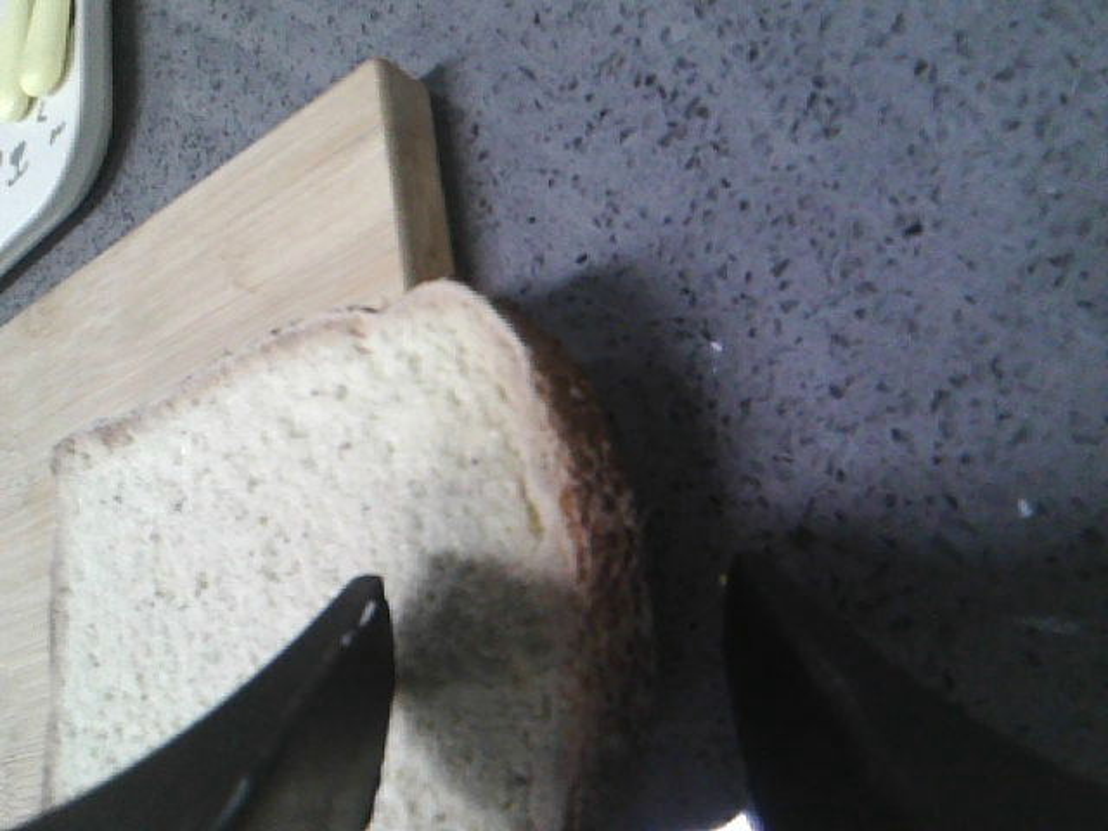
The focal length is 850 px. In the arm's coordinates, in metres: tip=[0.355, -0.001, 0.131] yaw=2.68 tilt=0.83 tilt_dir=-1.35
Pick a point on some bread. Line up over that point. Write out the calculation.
Bread: pixel (421, 449)
Where the gripper would land: (570, 629)
Gap right in the picture ≈ -0.025 m
Gap up in the picture ≈ 0.028 m
Picture right, in the arm's axes = (cos(yaw), sin(yaw)) = (cos(2.68), sin(2.68)) = (-0.895, 0.445)
Picture up, in the arm's axes = (-sin(yaw), cos(yaw)) = (-0.445, -0.895)
Move = gap right * picture right + gap up * picture up = -0.025 * (-0.895, 0.445) + 0.028 * (-0.445, -0.895) = (0.010, -0.036) m
Target = tip + move = (0.355, -0.001) + (0.010, -0.036) = (0.365, -0.037) m
Distance to move = sqrt(0.010^2 + (-0.036)^2) = 0.037 m
Lined up before the move (within 0.02 m)? 0.037 >= 0.02, so no
